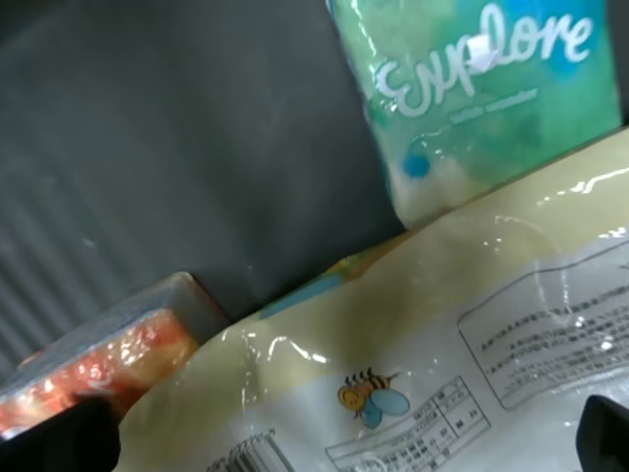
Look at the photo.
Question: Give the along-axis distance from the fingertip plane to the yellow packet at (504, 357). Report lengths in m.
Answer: 0.03 m forward.

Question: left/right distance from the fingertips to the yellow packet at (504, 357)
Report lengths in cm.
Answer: It's 4 cm to the right.

